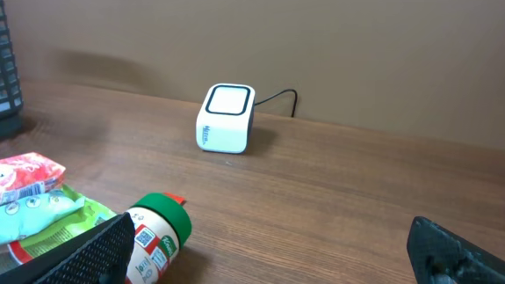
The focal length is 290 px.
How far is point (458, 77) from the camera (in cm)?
52.9
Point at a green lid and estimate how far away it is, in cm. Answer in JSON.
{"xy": [155, 201], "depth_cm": 26.5}
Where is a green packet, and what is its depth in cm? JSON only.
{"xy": [13, 253], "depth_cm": 27.7}
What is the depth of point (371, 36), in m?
0.540
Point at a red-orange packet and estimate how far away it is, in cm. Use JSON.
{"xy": [26, 173], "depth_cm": 30.0}
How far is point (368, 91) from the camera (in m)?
0.582
